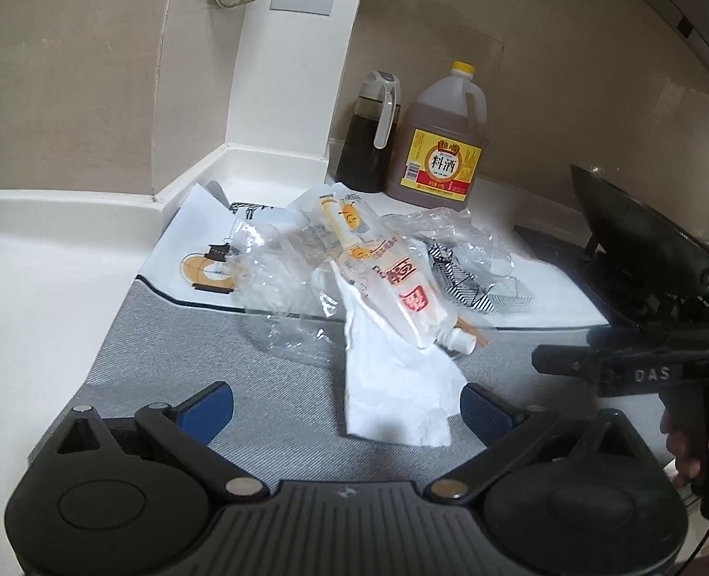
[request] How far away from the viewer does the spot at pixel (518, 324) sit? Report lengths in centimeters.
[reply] The depth is 32.1 cm.
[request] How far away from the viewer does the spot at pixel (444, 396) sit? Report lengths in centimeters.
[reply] The depth is 22.6 cm.
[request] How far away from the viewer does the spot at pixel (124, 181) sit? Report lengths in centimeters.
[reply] The depth is 25.9 cm.
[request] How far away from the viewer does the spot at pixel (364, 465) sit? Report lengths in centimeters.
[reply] The depth is 17.0 cm.
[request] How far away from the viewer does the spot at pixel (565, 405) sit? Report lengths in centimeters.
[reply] The depth is 24.1 cm.
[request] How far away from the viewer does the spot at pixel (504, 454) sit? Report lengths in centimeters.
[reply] The depth is 7.1 cm.
